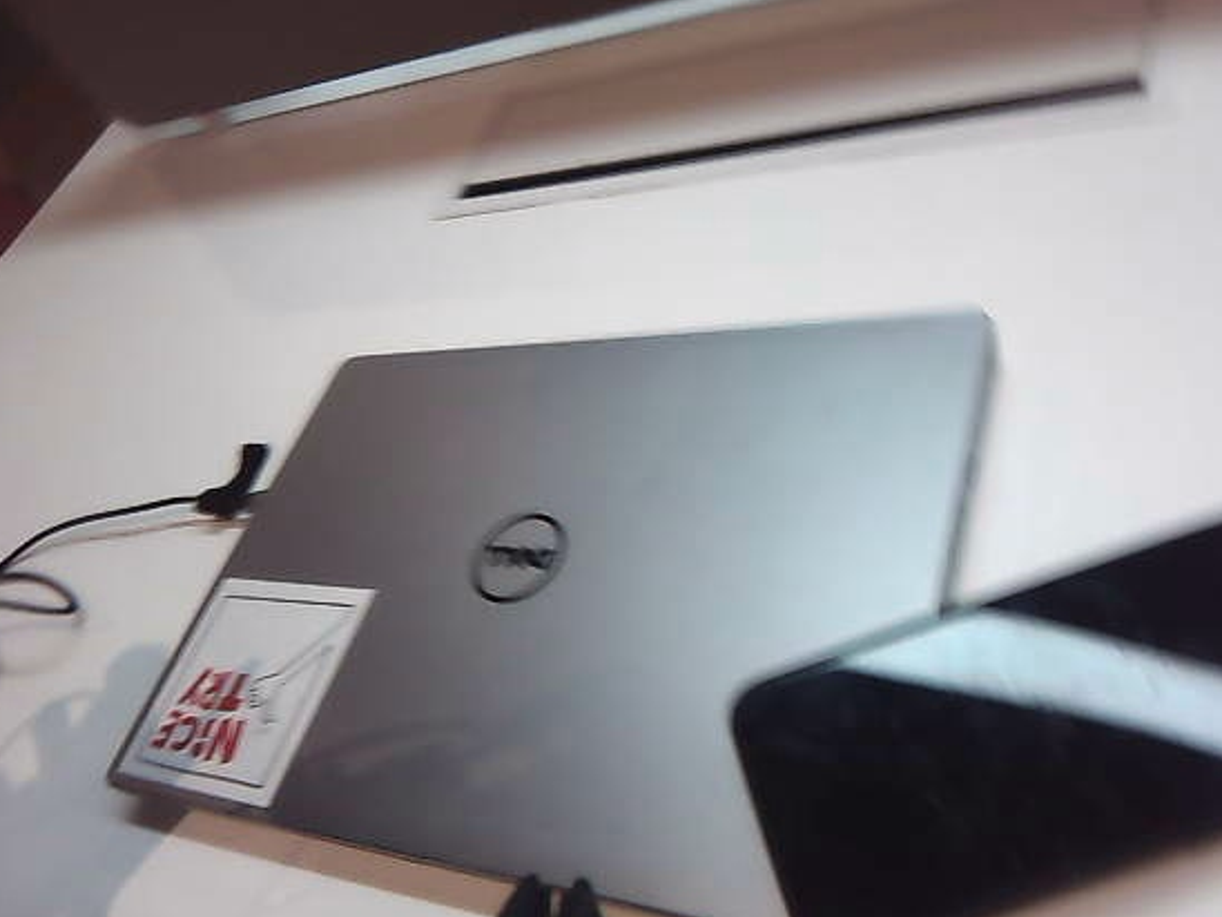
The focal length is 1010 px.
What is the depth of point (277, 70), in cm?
75.3
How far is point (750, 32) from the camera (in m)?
0.581
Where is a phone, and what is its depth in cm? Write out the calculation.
Pixel: (995, 753)
Edges: (1010, 597), (1108, 868)
Size in pixels = sqrt((1108 - 1010)^2 + (868 - 597)^2) = 288 px
True size: about 7.7 cm
Depth = focal length * true size / size in pixels = 1010 * 7.7 / 288 = 27.0 cm
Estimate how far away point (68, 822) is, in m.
0.441
